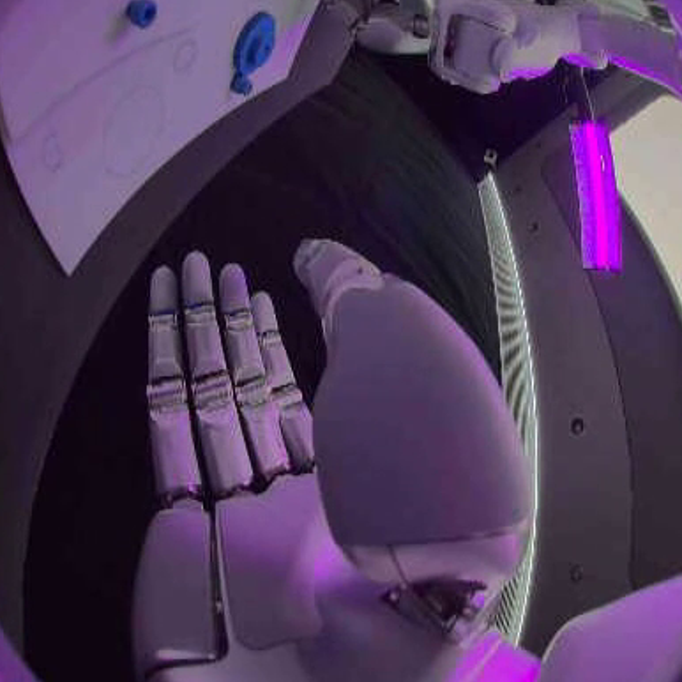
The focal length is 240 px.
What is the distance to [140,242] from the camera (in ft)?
0.70

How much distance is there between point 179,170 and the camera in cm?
21.7

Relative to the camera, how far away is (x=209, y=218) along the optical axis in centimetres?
30.1

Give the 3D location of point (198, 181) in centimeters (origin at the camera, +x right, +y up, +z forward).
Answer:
(-20.4, 18.2, 27.4)

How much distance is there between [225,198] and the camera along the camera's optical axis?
0.32m

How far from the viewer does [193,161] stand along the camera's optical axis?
0.768 ft

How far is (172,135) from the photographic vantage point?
0.16m

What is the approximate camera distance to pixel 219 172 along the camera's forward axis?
31.6cm

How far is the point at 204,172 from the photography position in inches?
10.83

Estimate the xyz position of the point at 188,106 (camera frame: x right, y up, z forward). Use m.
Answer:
(-0.145, 0.176, 0.153)

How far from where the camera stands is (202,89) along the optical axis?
0.507 ft
